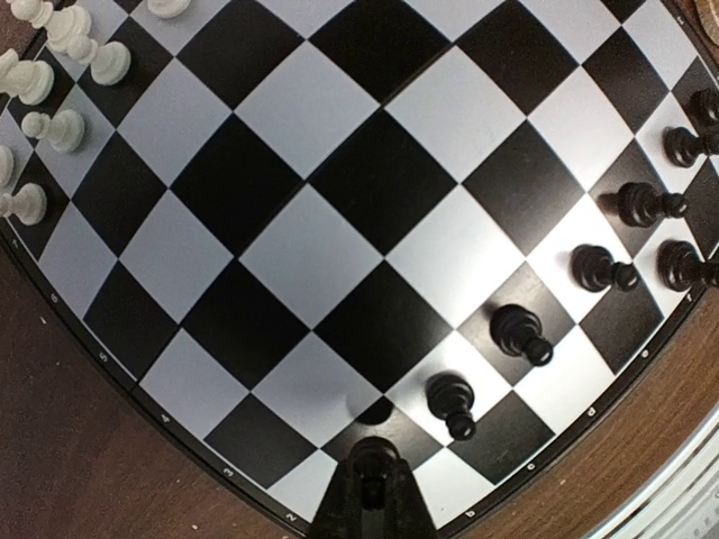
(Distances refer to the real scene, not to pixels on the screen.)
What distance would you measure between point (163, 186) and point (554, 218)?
0.125m

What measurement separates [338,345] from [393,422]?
0.110ft

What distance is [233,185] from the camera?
10.7 cm

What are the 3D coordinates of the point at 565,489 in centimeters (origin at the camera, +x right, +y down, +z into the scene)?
(9.7, 10.3, 15.0)

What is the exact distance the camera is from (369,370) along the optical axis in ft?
0.387

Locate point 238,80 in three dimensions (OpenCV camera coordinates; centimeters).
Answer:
(-4.0, -6.1, 10.1)

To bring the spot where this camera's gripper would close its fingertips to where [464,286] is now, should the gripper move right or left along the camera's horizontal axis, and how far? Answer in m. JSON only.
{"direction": "right", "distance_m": 0.028}

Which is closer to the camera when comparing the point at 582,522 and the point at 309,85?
the point at 309,85

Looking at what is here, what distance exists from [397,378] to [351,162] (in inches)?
2.70

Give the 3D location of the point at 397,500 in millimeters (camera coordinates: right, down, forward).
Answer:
(6, 47, 71)

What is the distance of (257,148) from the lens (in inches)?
4.13

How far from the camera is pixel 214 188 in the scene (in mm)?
107

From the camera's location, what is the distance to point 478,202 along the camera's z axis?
10.9cm

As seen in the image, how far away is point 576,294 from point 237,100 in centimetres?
12.6

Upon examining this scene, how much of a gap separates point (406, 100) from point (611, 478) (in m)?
0.200

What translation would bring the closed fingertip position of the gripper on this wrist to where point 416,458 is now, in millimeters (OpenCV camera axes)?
(16, 11, 32)

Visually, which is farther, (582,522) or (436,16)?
(582,522)

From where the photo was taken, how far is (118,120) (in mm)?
101

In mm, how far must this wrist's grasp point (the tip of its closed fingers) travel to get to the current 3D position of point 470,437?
29

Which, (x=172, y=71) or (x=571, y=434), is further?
(x=571, y=434)

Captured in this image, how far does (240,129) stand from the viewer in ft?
0.340

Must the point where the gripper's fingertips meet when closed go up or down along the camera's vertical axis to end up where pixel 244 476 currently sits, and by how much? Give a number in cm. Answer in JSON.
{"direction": "down", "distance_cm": 2.2}

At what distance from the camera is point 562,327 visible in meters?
0.116

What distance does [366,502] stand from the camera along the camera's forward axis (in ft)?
0.298
